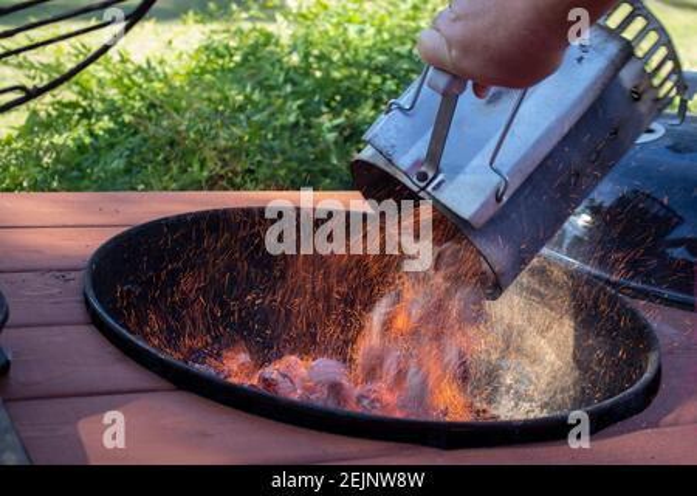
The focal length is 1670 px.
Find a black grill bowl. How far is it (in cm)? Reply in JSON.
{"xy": [257, 312], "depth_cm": 171.9}
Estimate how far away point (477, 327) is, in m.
1.663
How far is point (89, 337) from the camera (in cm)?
139.9
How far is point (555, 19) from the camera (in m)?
1.143
